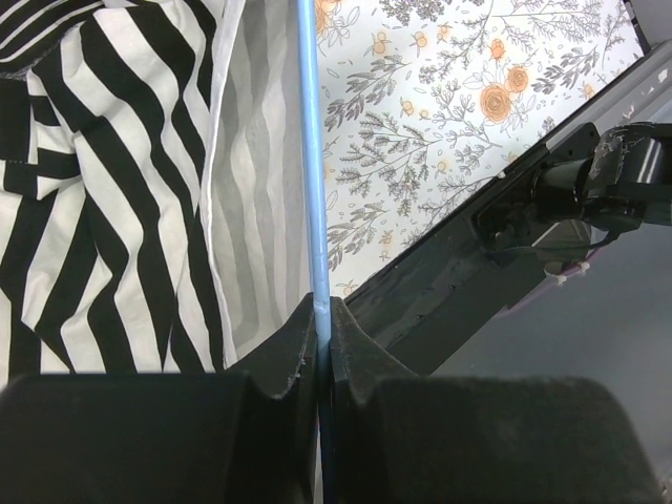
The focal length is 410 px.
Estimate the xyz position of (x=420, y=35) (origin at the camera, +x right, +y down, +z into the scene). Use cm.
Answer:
(9.1, -21.7, 40.2)

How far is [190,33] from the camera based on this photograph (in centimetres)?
30.0

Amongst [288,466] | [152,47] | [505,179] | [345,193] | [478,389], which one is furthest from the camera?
[505,179]

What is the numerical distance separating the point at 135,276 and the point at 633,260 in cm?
57.6

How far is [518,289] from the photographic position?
46.1cm

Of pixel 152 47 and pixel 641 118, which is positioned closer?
pixel 152 47

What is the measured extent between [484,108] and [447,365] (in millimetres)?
275

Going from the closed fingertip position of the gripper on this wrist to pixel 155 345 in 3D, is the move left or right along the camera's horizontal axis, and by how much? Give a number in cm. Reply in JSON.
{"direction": "left", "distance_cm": 12.9}

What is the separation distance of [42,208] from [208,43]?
0.564ft

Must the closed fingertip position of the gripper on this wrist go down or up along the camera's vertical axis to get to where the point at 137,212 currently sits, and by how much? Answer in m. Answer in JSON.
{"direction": "up", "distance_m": 0.050}

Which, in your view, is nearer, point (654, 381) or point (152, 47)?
point (152, 47)

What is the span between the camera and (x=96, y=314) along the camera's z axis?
30.2cm

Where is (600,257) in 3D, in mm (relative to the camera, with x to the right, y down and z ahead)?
(334, 2, 500)

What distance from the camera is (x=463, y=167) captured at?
0.43 m

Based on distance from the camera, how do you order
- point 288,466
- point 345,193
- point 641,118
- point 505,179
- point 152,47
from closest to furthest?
point 288,466, point 152,47, point 345,193, point 505,179, point 641,118

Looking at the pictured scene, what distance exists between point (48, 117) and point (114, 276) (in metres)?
0.12

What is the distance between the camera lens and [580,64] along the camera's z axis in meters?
0.47

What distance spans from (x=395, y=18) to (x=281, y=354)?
1.310 ft

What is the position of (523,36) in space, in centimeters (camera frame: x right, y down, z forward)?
(21.3, -23.9, 44.3)

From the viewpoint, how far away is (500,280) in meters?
0.45

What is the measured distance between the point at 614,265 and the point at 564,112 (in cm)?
20.1

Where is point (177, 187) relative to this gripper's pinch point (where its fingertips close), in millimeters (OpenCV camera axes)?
(-111, -69, 159)

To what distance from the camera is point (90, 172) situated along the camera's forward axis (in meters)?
0.29

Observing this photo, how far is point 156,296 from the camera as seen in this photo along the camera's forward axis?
0.31m

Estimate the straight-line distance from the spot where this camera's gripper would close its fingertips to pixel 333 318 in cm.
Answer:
3.3

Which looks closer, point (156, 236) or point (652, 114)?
point (156, 236)

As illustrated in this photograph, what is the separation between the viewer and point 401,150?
15.87 inches
